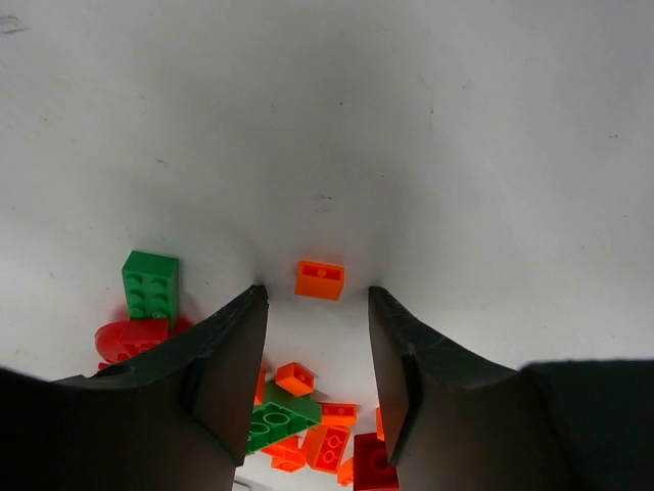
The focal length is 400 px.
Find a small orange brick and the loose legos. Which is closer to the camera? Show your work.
Small orange brick: pixel (320, 280), depth ≈ 13.5 cm
Loose legos: pixel (297, 408), depth ≈ 18.8 cm
Comparison: 13.5 < 18.8
Answer: small orange brick
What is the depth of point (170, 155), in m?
0.110
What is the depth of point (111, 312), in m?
0.158
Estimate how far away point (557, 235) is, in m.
0.128
